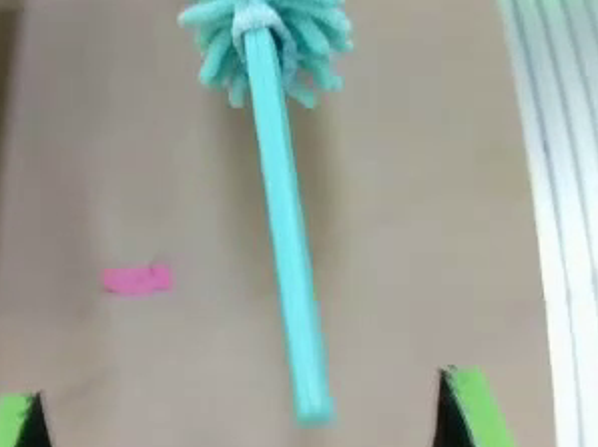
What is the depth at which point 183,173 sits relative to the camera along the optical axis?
1.758 feet

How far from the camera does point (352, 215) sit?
0.530 metres

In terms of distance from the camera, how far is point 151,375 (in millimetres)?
486

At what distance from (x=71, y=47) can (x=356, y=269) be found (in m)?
0.295

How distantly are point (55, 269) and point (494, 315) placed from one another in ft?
1.044

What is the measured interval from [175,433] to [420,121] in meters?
0.293

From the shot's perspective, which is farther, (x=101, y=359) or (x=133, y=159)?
(x=133, y=159)

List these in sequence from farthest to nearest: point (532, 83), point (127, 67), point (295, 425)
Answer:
point (532, 83), point (127, 67), point (295, 425)

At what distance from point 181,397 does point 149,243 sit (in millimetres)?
114

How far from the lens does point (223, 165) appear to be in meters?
0.539

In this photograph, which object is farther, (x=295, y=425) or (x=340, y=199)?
(x=340, y=199)

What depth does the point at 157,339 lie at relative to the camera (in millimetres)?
495

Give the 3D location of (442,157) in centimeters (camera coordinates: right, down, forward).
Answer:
(11.0, -4.9, 54.6)

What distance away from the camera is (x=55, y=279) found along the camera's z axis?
0.506 meters

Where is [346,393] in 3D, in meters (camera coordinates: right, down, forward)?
(0.034, 0.115, 0.487)

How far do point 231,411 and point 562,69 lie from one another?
0.507 m

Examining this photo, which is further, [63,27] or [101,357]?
[63,27]

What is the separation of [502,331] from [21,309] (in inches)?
13.59

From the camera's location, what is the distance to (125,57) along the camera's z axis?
0.568 m

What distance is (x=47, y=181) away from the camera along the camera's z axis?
1.744 feet

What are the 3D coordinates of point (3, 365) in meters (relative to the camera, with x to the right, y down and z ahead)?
(-0.209, 0.105, 0.485)

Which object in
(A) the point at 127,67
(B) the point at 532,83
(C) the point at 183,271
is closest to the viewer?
(C) the point at 183,271

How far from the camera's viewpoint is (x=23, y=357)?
48.7 cm
